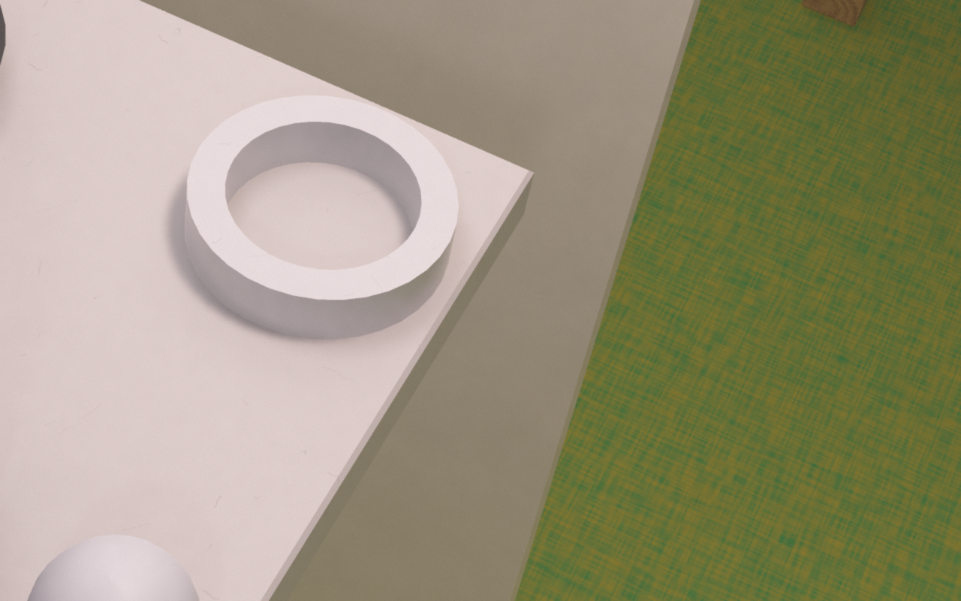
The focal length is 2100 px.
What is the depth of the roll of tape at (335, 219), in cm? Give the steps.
True size ≈ 10.3 cm
Opposite edges: (186, 195), (452, 239)
Apparent size = √((452 − 186)² + (239 − 195)²) = 270 px
Distance = focal length × true size / apparent size = 2100 × 10.3 / 270 = 80.1 cm
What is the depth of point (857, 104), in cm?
214.3
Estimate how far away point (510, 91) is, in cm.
113.6
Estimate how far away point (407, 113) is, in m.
1.18
